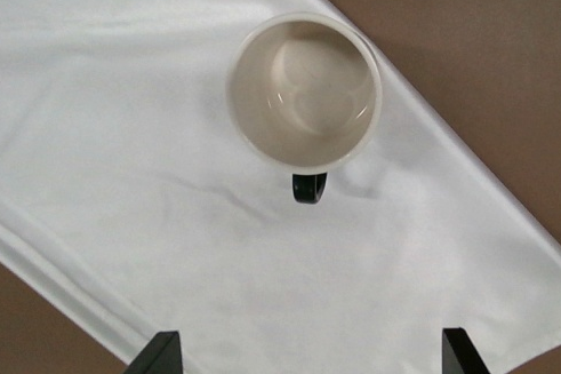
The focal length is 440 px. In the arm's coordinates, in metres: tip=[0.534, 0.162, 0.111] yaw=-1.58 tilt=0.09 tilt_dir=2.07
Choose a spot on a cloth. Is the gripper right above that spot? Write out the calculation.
Cloth: pixel (304, 366)
Where the gripper would land: (344, 215)
Error right in the image ≈ -0.038 m
Error up in the image ≈ -0.136 m
Image right, in the arm's axes = (cos(yaw), sin(yaw)) = (cos(-1.58), sin(-1.58)) = (-0.009, -1.000)
Image up, in the arm's axes = (-sin(yaw), cos(yaw)) = (1.000, -0.009)
Move = error right × image right + error up × image up = -0.038 × (-0.009, -1.000) + (-0.136) × (1.000, -0.009) = (-0.136, 0.039) m
Target = tip + move = (0.534, 0.162) + (-0.136, 0.039) = (0.398, 0.201) m
Distance to move = √((-0.136)² + 0.039²) = 0.141 m
Lined up (within 0.02 m)? 0.141 ≥ 0.02, so no
